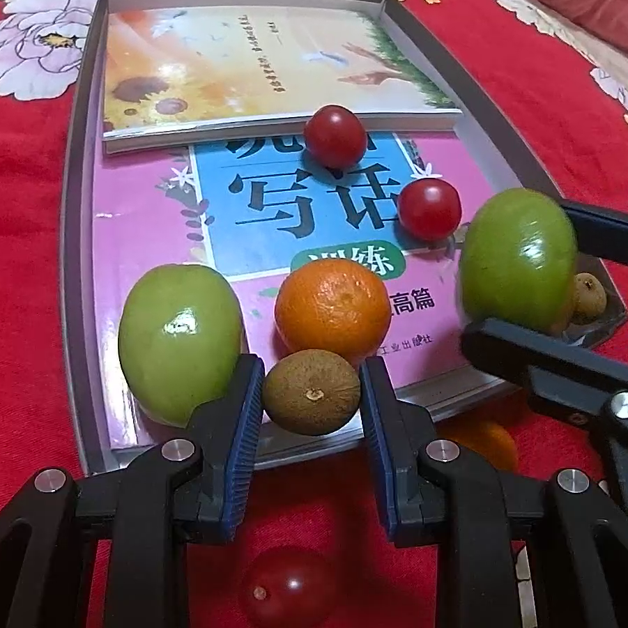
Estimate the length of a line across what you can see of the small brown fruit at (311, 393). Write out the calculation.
Physical span ≈ 2.3 cm
Opposite edges: (311, 349), (311, 435)
Span in pixels = 435 - 349 = 86 px
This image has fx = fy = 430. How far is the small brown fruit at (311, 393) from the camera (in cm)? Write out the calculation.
Depth = focal length × physical span / span in pixels = 430 × 2.3 / 86 = 11.5 cm
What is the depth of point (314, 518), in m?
0.126
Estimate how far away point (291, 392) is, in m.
0.105
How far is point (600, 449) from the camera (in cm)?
7.9
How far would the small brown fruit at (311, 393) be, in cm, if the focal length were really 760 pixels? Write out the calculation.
Depth = focal length × physical span / span in pixels = 760 × 2.3 / 86 = 20.3 cm
